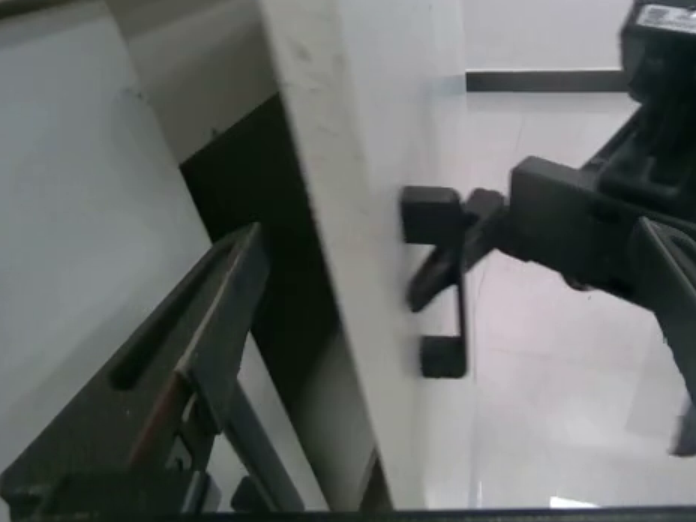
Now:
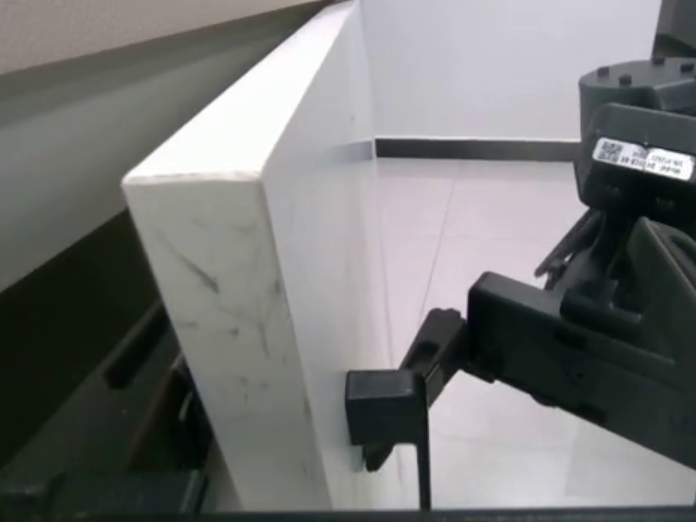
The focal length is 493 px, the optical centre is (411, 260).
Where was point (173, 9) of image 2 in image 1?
out of view
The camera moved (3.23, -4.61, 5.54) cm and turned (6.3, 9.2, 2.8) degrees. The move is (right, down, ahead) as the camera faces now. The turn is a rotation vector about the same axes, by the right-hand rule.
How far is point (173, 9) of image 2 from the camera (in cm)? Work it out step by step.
In image 1: out of view, so can't triangulate
Depth ≈ 18.2 cm
